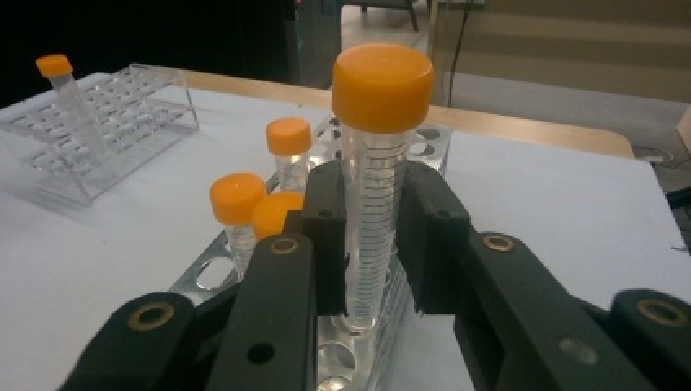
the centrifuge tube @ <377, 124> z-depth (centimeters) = 6.9
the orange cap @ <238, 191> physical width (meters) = 0.018
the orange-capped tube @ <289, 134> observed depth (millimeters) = 162
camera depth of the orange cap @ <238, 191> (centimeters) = 13.0
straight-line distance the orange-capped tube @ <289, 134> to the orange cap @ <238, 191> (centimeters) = 4.3
